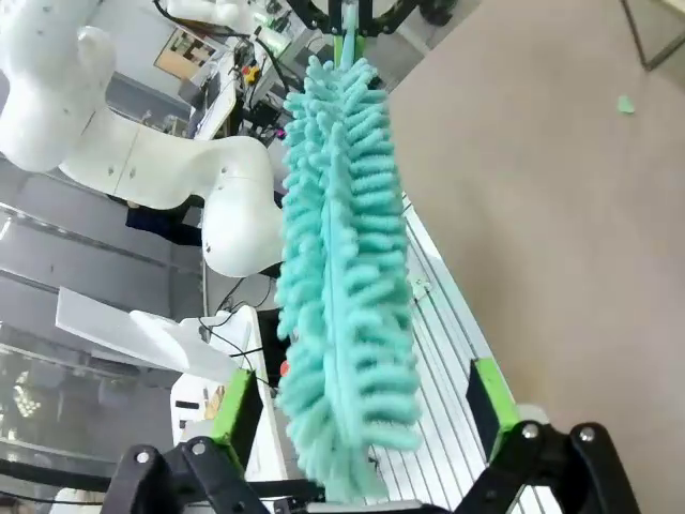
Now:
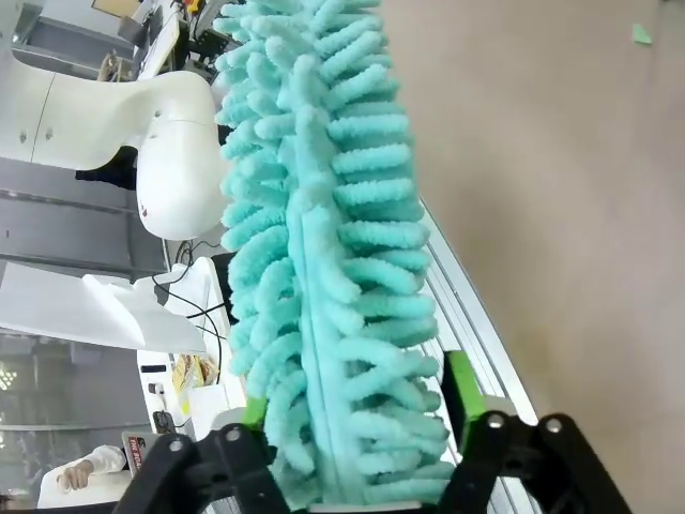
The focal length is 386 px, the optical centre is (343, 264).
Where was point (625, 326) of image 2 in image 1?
[607, 354]
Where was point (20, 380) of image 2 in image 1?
[43, 411]
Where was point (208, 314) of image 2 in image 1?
[246, 355]
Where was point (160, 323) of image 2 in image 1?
[203, 352]
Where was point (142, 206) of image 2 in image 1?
[207, 243]
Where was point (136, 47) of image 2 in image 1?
[193, 109]
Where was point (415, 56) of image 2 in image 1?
[441, 134]
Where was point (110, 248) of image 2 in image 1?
[151, 299]
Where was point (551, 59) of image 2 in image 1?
[550, 133]
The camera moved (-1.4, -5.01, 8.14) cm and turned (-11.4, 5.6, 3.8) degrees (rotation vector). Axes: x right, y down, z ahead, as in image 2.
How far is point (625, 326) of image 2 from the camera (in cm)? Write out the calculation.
In image 1: (607, 354)
Lens distortion: too large to triangulate
Depth ~ 28.7 cm
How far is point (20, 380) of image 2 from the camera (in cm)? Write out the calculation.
In image 1: (43, 411)
Lens distortion: too large to triangulate
Depth ~ 232.9 cm
